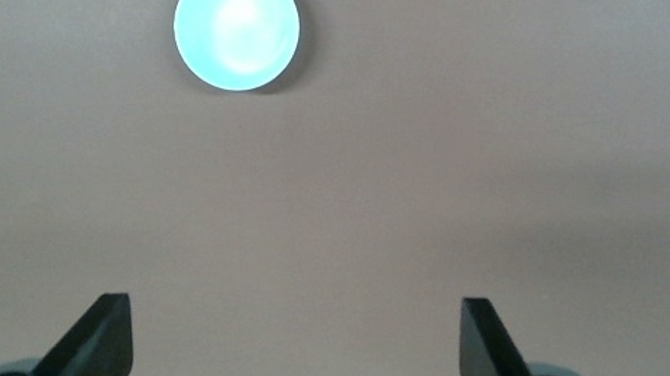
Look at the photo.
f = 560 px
Along the gripper's own axes, the light blue bowl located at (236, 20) is offset from the fingertips by 8.7 centimeters left, 9.8 centimeters up and 41.3 centimeters forward.
